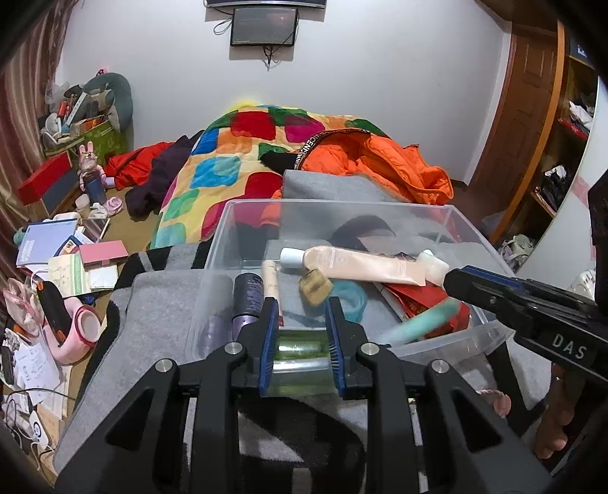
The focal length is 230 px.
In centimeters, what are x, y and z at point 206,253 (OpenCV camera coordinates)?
(-11.7, 0.9, 26.3)

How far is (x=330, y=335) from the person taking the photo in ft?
0.304

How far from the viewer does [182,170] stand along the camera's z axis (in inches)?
22.50

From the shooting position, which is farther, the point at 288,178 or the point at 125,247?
the point at 125,247

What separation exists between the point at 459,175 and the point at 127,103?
9.946 feet

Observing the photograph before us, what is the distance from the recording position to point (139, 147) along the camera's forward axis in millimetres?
1380

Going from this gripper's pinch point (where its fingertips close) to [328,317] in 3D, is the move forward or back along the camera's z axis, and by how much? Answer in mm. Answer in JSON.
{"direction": "back", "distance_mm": 28}

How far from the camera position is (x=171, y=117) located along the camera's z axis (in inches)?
51.07

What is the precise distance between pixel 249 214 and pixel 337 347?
0.166m

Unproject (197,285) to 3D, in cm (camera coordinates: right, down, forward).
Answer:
(-10.6, 4.0, 21.3)

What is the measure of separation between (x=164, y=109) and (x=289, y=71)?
0.919 metres

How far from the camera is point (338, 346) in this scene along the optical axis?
8.2cm

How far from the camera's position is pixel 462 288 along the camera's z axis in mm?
121

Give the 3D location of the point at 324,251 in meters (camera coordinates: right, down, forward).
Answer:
(0.020, 0.006, 0.234)

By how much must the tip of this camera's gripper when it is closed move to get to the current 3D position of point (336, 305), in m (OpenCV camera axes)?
(0.016, -0.006, -0.022)

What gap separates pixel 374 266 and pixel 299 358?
0.129m

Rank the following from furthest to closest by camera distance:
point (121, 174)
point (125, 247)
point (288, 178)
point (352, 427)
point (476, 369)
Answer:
point (121, 174) → point (125, 247) → point (288, 178) → point (476, 369) → point (352, 427)

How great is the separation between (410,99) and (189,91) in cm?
163.2

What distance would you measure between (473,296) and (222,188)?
52.3 cm

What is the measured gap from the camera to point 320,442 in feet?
0.378

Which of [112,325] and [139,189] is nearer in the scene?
[112,325]

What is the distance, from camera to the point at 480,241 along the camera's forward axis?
192 millimetres

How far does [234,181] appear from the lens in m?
0.538

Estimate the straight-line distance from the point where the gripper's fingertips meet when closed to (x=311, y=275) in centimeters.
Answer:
8.0

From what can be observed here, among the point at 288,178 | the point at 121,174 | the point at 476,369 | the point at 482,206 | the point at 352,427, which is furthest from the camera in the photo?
the point at 482,206

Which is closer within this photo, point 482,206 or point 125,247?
point 125,247

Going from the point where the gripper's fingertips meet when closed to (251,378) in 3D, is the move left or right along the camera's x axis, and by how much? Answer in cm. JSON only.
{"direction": "left", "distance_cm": 1.8}
